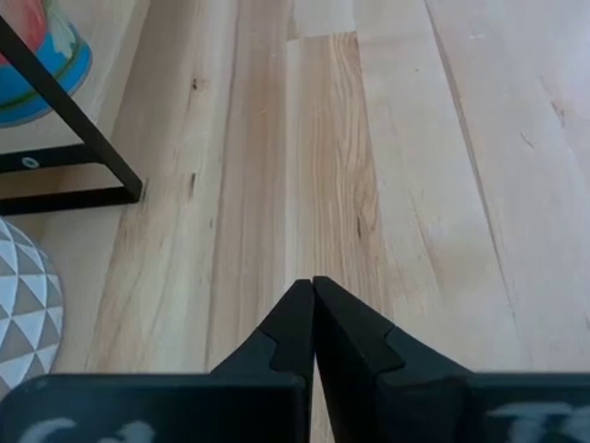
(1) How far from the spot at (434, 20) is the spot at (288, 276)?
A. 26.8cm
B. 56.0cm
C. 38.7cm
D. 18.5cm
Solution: D
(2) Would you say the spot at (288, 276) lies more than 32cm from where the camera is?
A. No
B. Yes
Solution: A
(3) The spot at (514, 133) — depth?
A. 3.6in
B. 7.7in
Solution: B
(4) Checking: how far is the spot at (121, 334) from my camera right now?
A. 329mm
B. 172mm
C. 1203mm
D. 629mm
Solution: B
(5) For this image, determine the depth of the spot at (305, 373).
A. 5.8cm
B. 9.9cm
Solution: A
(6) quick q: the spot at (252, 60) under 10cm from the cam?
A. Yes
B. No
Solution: B
